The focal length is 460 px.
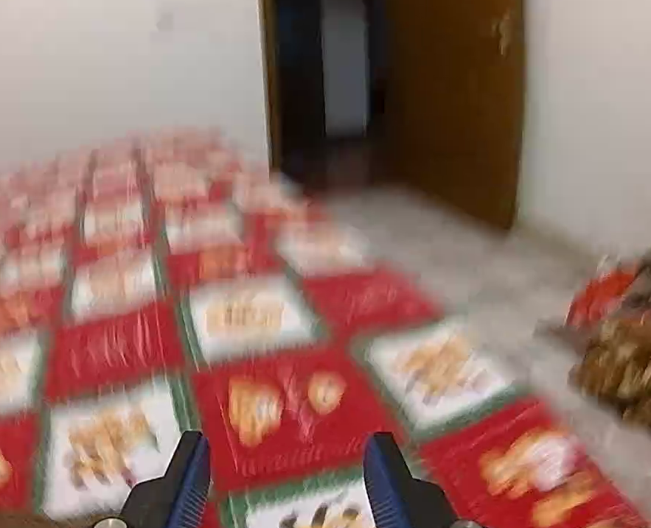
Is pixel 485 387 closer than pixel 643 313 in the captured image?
Yes

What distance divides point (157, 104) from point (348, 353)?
188.9 cm

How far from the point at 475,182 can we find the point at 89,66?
1818mm

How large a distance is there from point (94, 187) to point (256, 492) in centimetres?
63.8

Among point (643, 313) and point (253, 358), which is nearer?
point (253, 358)

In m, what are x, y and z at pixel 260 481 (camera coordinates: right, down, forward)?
(-0.028, 0.096, 0.182)

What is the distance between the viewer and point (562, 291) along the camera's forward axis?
1.58 metres

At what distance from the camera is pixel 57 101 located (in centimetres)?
160.0

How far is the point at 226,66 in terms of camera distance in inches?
75.07

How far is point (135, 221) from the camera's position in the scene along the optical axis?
494 mm

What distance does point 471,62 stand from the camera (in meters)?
1.86

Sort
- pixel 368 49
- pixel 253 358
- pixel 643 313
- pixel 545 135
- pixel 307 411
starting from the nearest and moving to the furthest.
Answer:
1. pixel 307 411
2. pixel 253 358
3. pixel 643 313
4. pixel 545 135
5. pixel 368 49

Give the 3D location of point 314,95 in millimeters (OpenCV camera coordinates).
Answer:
(-71, -1432, 3649)

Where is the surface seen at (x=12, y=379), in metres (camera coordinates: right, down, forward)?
(-0.208, 0.071, 0.243)

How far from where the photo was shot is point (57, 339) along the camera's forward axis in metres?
0.28

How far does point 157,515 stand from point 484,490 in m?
0.15

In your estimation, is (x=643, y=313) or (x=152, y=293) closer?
(x=152, y=293)

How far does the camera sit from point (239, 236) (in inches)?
17.36

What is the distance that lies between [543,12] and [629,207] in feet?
2.78

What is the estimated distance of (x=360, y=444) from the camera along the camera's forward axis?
0.20m

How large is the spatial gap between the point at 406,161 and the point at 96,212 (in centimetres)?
217.0

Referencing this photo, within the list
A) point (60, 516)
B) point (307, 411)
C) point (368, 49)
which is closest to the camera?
point (60, 516)

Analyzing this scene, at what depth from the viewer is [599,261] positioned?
61.72 inches
